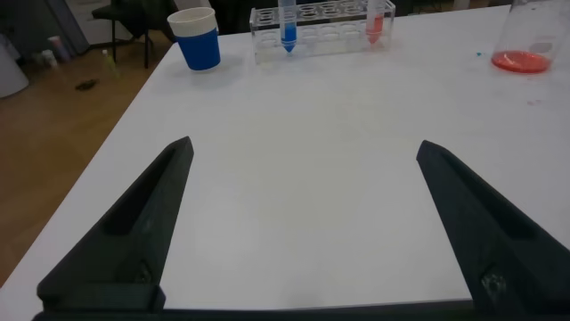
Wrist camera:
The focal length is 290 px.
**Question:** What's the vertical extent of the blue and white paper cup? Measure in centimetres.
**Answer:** 9.1

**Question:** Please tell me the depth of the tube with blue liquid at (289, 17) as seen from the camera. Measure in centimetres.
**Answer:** 46.8

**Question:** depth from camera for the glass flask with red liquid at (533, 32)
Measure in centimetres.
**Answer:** 36.9

